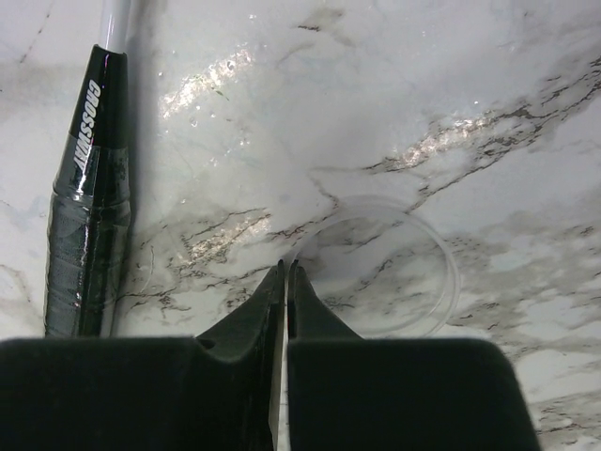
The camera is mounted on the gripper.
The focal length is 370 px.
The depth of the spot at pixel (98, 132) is 4.5 inches.
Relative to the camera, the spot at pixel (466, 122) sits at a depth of 4.7 inches.
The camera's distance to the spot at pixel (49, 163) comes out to 5.6 inches.
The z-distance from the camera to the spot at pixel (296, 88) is 4.7 inches.
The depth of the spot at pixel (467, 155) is 4.9 inches.
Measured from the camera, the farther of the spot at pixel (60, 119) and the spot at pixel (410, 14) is the spot at pixel (60, 119).
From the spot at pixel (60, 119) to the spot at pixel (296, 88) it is 3.4 inches.
